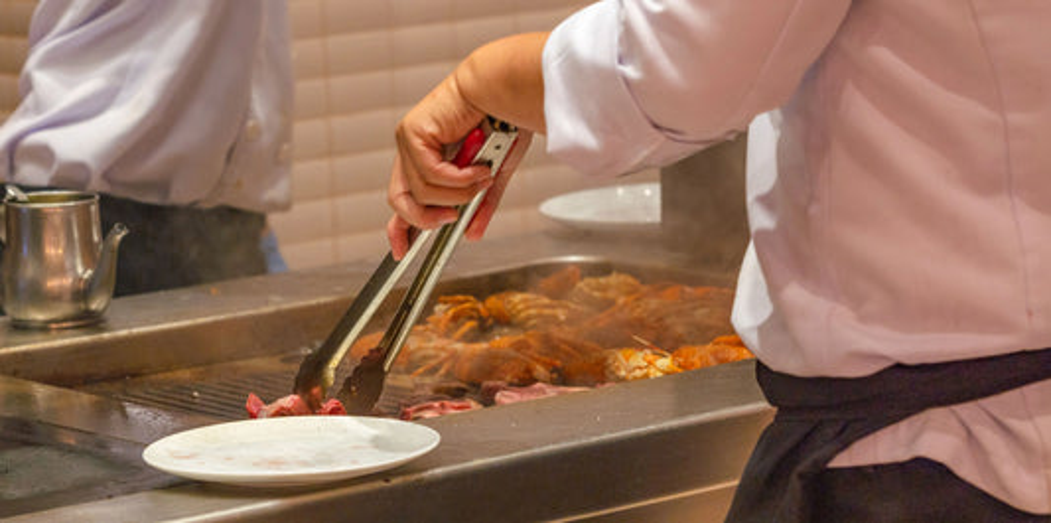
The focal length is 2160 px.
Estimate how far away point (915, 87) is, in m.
1.38
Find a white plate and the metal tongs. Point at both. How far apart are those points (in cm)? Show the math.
White plate: pixel (288, 448), depth ~ 164.9 cm
Metal tongs: pixel (385, 283), depth ~ 175.9 cm
Offset across the image ~ 14.2 cm
Depth offset = 175.9 - 164.9 = 11.0 cm
Total distance = sqrt(offset across the image**2 + depth offset**2) = sqrt(14.2**2 + 11.0**2) = 18.0 cm
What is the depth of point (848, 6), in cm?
138.3
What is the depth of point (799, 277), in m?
1.44
